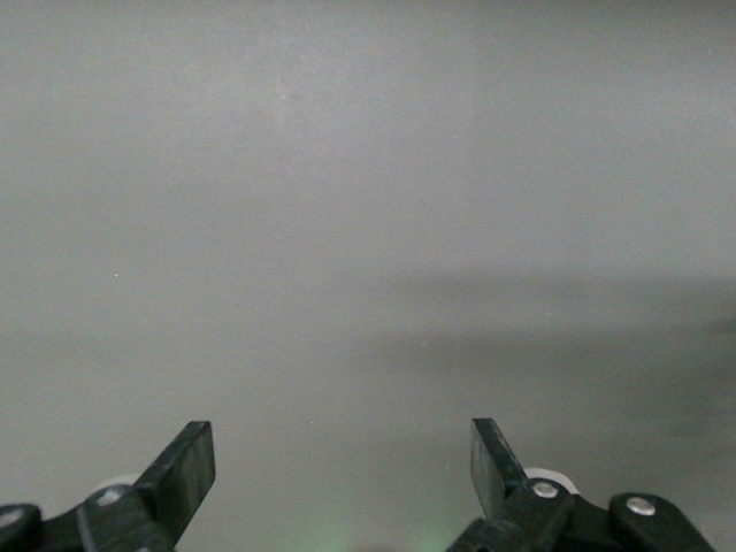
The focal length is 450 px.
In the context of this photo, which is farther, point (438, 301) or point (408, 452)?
point (408, 452)

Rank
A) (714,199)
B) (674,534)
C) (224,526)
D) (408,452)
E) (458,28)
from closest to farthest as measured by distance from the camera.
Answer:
(674,534), (458,28), (714,199), (408,452), (224,526)

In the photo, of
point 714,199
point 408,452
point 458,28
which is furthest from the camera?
point 408,452

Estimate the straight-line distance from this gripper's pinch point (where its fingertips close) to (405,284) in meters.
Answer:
0.383

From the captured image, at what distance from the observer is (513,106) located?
48.6cm

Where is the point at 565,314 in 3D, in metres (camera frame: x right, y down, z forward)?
(0.236, 0.041, 0.541)

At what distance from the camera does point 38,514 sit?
10.3 cm

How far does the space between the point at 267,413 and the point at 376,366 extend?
0.162 m

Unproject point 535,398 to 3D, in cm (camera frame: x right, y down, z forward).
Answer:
(21.0, 15.1, 56.9)

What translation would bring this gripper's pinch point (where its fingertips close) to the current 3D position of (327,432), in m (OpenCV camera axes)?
(-0.049, 0.141, 0.430)

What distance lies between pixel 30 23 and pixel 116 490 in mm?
592

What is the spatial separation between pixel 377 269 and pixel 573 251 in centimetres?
23.1

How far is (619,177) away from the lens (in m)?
0.499

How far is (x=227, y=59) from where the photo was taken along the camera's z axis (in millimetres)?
485

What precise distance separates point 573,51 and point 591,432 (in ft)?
1.515

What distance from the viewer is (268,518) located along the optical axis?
0.632 m

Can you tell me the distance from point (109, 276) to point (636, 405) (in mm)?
686

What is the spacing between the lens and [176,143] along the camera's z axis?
1.673 feet

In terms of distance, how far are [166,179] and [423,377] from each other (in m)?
0.395

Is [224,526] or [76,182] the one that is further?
[224,526]

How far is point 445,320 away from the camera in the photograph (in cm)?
54.9

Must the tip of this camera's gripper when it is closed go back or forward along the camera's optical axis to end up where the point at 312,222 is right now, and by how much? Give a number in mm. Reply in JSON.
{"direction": "forward", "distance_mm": 362}

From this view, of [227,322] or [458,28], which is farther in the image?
[227,322]

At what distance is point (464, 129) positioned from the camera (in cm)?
49.4

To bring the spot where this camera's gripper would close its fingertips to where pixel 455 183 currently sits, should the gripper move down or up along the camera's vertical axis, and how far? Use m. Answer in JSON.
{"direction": "up", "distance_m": 0.173}

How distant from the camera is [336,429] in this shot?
59.3 centimetres

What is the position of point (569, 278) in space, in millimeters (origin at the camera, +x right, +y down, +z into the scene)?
(237, -3, 530)
